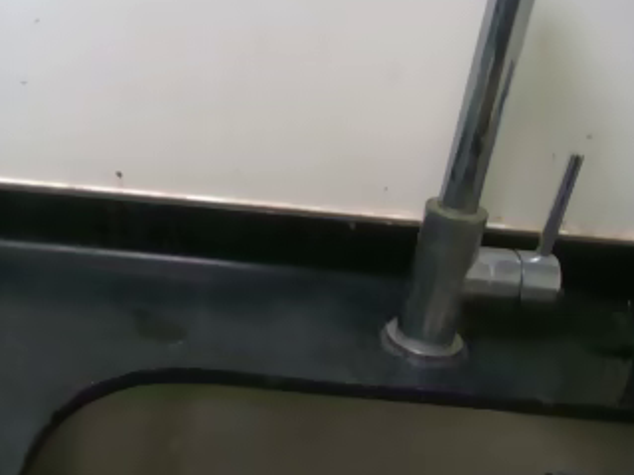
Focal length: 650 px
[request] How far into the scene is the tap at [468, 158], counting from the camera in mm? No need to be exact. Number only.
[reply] 392
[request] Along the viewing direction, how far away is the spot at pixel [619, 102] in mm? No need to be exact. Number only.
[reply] 501
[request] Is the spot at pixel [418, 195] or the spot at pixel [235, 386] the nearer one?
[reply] spot at pixel [235, 386]
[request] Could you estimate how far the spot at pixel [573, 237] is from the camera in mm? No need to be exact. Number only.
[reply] 531
